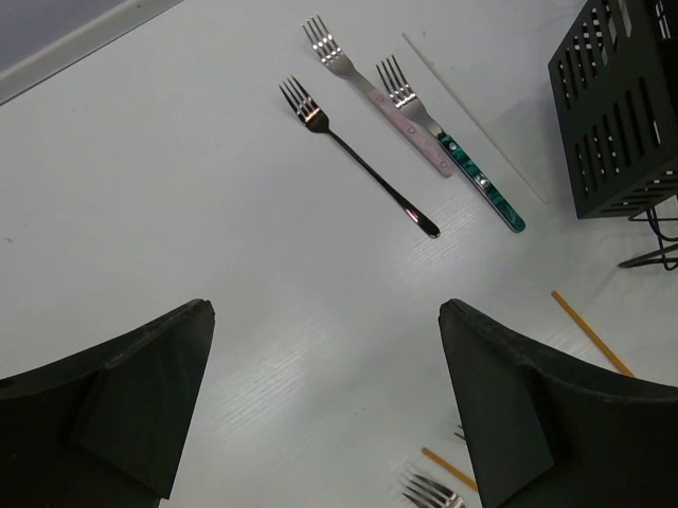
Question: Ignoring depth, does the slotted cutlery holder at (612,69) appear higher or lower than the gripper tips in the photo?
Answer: The slotted cutlery holder at (612,69) is higher in the photo.

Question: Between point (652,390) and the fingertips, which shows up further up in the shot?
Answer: The fingertips are further up in the shot.

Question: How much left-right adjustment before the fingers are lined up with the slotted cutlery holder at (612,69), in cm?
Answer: Estimate: 19.6 centimetres right.

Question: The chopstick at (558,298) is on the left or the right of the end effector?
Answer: The answer is right.

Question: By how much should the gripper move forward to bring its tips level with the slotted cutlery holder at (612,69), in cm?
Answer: Around 20.2 centimetres to go.

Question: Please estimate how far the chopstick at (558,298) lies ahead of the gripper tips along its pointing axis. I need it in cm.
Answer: Close to 12.5 centimetres.

